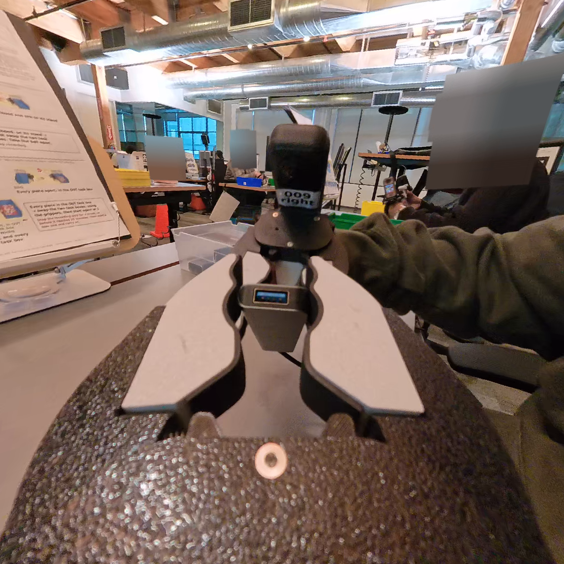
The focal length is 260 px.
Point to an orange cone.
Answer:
(162, 220)

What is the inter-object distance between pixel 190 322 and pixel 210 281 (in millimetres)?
24

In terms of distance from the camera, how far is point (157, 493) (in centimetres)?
4.4

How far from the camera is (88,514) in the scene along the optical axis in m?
0.042

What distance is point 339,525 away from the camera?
4.2 cm

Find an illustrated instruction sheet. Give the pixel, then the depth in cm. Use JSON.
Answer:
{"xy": [18, 158], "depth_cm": 39.4}

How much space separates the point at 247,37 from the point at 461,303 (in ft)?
15.169

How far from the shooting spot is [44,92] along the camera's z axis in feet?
1.485

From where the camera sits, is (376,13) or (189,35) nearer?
(376,13)

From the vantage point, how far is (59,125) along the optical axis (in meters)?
0.457

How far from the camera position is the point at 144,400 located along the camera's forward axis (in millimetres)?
62

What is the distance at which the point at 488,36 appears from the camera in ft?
10.905

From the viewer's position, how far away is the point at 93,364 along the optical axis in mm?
335

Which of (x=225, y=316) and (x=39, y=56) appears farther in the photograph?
(x=39, y=56)

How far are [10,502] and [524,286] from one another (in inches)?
20.23

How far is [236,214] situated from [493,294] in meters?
3.759

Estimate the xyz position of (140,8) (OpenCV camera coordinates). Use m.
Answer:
(-2.158, -4.144, 3.862)

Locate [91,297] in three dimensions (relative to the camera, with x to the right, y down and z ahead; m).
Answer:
(-0.372, 0.028, 0.496)

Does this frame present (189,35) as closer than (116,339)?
No
